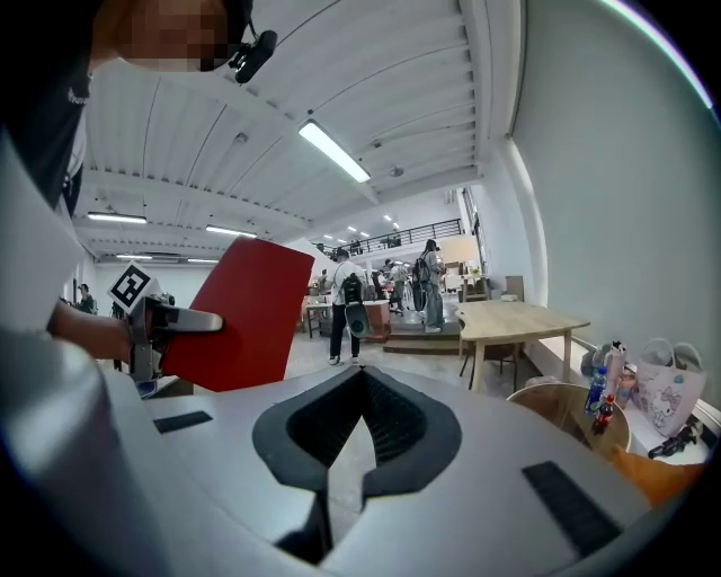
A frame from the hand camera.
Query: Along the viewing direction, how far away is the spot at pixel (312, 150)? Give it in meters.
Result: It's about 1.84 m away.
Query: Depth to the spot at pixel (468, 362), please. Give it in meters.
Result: 1.83 m.
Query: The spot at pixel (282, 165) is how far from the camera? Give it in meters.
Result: Its depth is about 2.00 m.
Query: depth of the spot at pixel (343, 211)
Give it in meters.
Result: I'd say 3.58 m.
